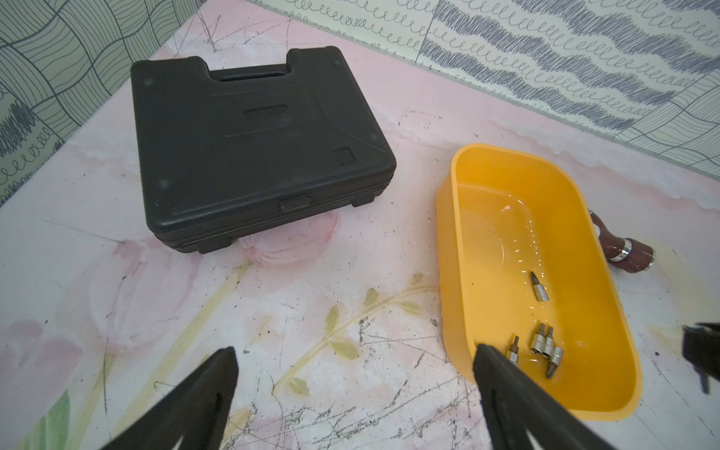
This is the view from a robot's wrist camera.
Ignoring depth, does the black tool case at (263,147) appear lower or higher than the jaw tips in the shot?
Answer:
higher
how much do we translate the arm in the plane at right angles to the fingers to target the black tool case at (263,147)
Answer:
3.4 inches left and 1.4 inches up
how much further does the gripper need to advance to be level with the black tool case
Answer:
7.0 inches
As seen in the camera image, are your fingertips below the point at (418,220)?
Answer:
yes
